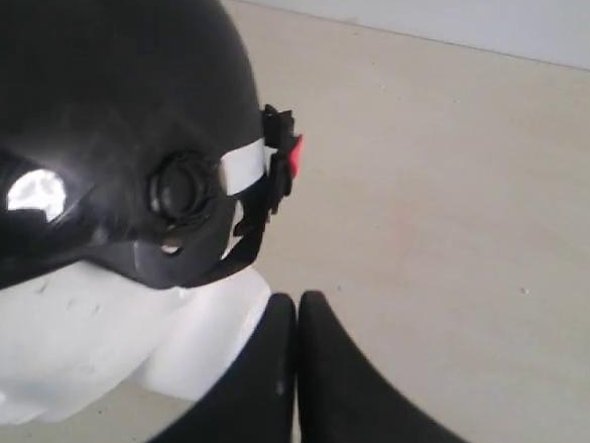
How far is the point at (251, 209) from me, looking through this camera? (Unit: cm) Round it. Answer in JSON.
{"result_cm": 25}

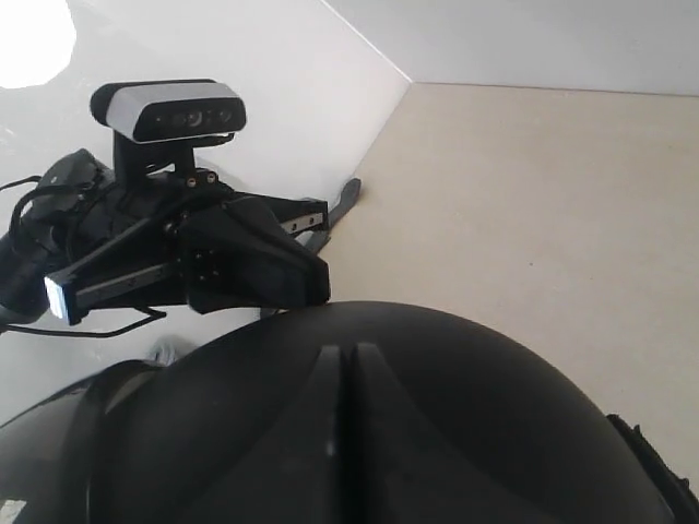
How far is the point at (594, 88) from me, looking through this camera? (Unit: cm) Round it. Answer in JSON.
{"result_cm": 65}

